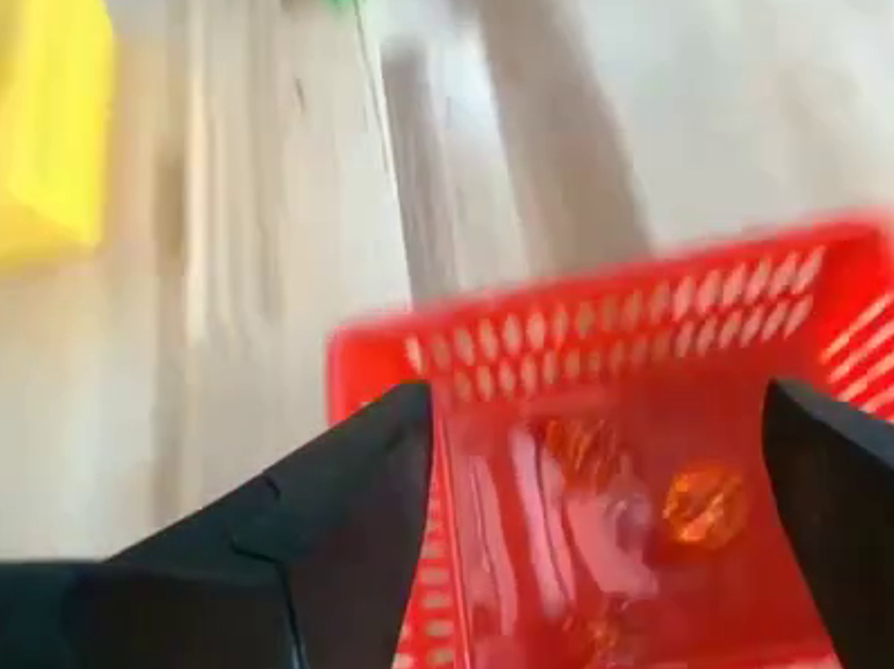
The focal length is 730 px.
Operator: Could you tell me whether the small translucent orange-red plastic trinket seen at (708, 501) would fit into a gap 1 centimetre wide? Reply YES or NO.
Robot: NO.
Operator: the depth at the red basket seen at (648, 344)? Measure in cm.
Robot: About 22 centimetres.
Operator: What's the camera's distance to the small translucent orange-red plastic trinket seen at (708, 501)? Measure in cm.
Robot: About 22 centimetres.
